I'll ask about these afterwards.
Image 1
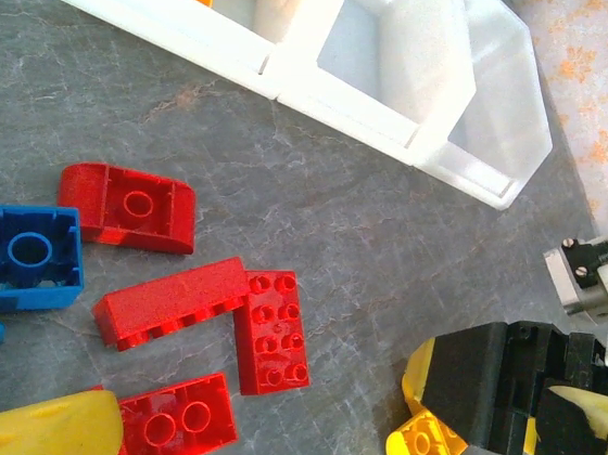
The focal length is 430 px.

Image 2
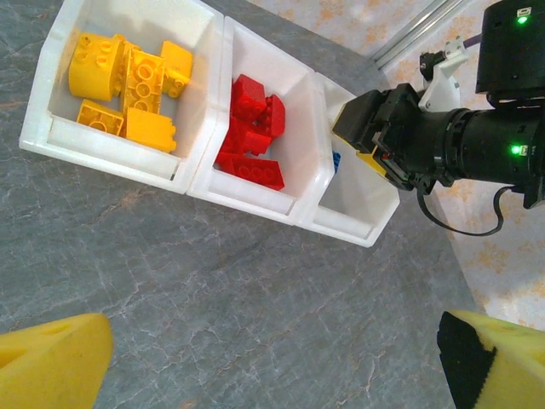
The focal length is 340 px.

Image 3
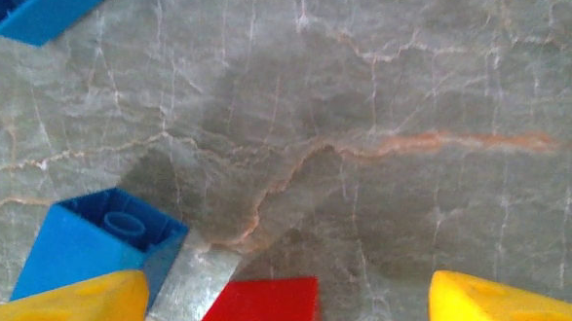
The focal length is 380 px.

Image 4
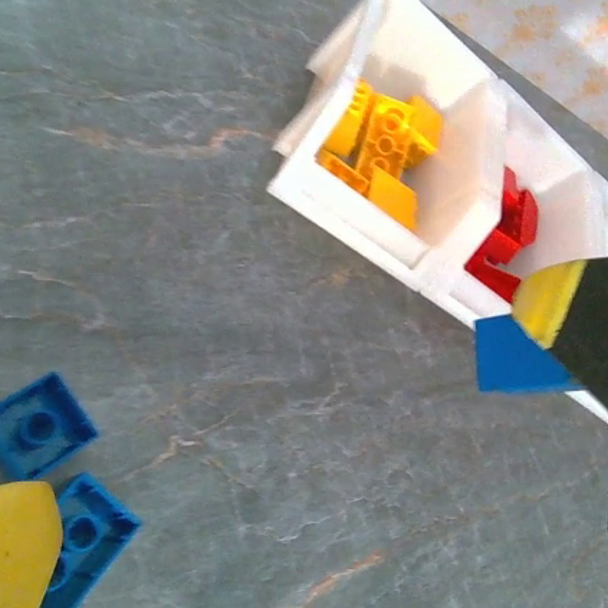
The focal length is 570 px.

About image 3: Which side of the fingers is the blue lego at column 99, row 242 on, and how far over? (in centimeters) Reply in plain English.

The off-center distance of the blue lego at column 99, row 242 from the gripper centerline is 5.3 cm left.

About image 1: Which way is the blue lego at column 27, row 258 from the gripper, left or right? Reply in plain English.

Measured against the claw, the blue lego at column 27, row 258 lies left.

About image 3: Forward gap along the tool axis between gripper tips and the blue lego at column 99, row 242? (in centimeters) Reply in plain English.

The remaining forward travel before the fingers are even with the blue lego at column 99, row 242 is 1.5 cm.

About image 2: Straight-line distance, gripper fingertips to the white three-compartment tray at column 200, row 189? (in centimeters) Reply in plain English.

The distance separating the white three-compartment tray at column 200, row 189 from the fingertips is 20.8 cm.

